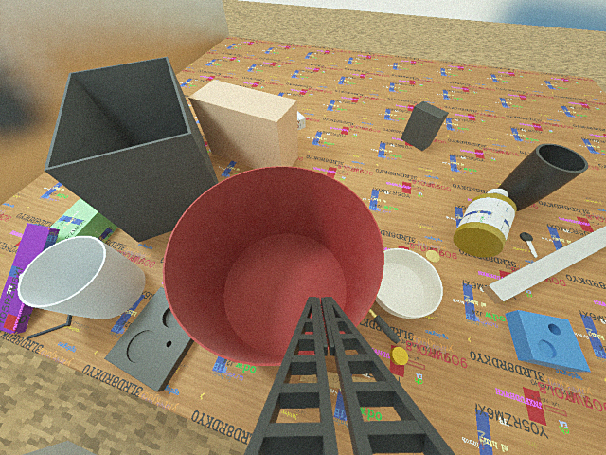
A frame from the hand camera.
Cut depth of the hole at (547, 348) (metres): 0.005
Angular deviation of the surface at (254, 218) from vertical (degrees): 5
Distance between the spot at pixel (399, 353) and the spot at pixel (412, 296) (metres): 0.086
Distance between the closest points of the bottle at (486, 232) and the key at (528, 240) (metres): 0.042
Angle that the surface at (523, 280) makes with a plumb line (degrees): 90
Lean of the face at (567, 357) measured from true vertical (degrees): 90
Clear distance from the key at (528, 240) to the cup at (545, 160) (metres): 0.050
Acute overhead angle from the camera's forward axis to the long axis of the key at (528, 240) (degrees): 2
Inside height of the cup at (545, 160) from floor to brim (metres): 0.104
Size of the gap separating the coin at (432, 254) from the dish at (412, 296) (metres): 0.036
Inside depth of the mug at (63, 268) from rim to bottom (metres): 0.087
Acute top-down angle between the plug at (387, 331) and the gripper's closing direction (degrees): 54
